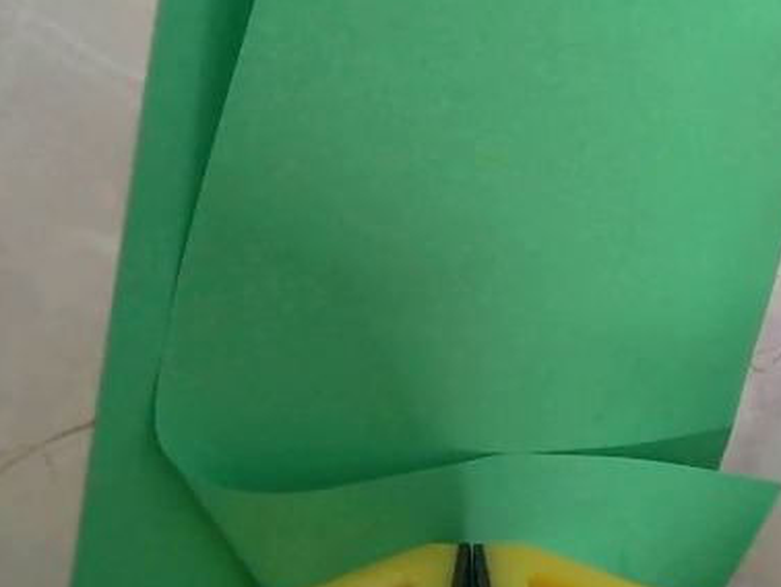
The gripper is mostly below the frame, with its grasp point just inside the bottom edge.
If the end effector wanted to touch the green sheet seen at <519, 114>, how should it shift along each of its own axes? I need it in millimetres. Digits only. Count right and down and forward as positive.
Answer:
(+5, -50, +17)
